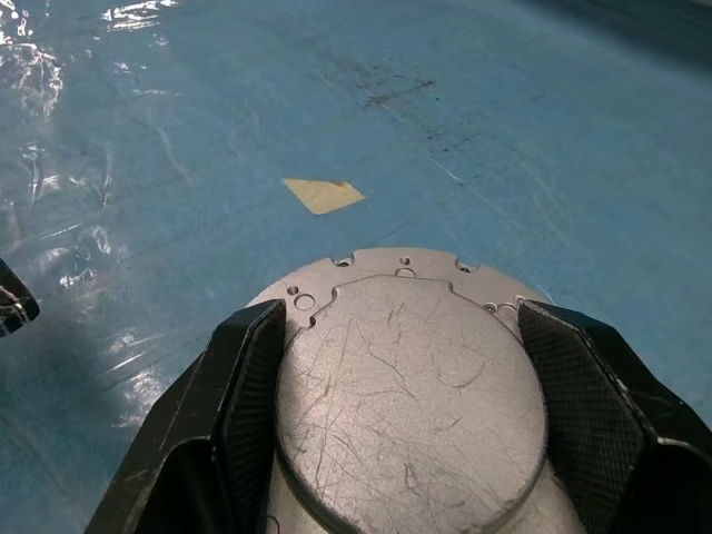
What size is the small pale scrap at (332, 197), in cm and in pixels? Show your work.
Actual span ≈ 2.7 cm
Endpoints: (296, 195), (362, 200)
Span in the image = sqrt((362 - 296)^2 + (200 - 195)^2) = 66 px
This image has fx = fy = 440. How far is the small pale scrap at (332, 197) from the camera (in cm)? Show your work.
Depth = focal length * actual span / span in the image = 440 * 2.7 / 66 = 18.0 cm
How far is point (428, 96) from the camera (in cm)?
23.3
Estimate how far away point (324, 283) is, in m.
0.110
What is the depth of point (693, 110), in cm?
23.5
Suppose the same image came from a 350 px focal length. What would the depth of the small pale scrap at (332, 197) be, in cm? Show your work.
Depth = focal length * actual span / span in the image = 350 * 2.7 / 66 = 14.3 cm
